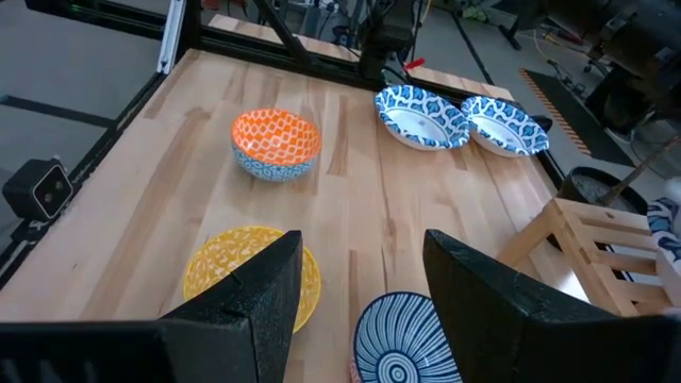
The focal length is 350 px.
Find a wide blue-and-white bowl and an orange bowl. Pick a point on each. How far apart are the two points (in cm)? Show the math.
Wide blue-and-white bowl: at (278, 173), depth ≈ 43.7 cm
Orange bowl: at (278, 138), depth ≈ 52.2 cm
Difference in the image plane ≈ 6.0 cm
Depth difference = 52.2 − 43.7 = 8.5 cm
Distance = √(difference in the image plane² + depth difference²) = √(6.0² + 8.5²) = 10.4 cm
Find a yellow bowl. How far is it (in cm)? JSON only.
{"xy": [230, 248], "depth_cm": 34.9}
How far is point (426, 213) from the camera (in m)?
0.51
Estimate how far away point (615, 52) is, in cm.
27.7
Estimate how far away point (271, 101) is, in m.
0.61
